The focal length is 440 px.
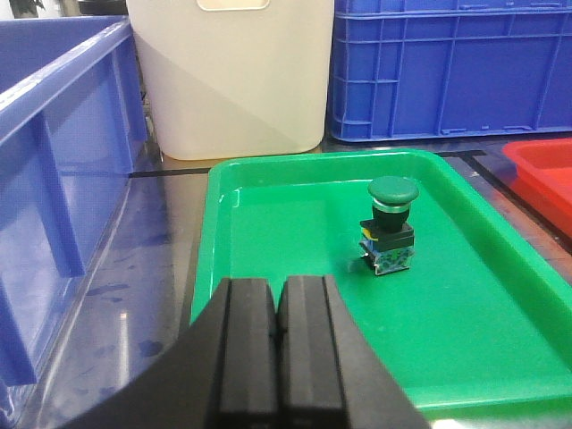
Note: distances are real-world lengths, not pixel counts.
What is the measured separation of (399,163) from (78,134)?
33.7 cm

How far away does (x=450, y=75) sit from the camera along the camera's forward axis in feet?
1.87

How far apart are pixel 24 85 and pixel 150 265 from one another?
7.03 inches

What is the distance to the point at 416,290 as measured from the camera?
347 mm

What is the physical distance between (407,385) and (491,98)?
448 millimetres

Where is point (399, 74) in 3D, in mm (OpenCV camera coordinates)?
(159, -154, 562)

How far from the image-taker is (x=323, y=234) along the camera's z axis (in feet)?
1.38

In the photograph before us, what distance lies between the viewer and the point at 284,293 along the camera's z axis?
0.10 meters

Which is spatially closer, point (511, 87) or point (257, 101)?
point (257, 101)

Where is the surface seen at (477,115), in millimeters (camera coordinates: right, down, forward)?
(274, -108, 600)

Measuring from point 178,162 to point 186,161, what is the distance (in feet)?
0.03

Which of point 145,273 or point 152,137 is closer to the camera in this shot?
point 145,273

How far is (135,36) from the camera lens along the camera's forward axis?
0.50 meters

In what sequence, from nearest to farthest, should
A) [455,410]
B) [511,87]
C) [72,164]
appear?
[455,410], [72,164], [511,87]

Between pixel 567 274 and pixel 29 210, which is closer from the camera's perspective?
pixel 29 210

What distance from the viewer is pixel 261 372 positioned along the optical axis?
7.7 cm

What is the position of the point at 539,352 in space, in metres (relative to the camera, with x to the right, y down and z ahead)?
(0.173, 0.103, 0.290)

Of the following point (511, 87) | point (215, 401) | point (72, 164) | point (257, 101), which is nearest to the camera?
point (215, 401)

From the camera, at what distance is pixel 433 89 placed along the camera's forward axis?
1.892 feet

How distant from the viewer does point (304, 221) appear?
17.43 inches

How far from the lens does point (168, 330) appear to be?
0.32 metres

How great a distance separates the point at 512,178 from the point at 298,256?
11.36 inches

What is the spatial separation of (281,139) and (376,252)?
25.5 cm
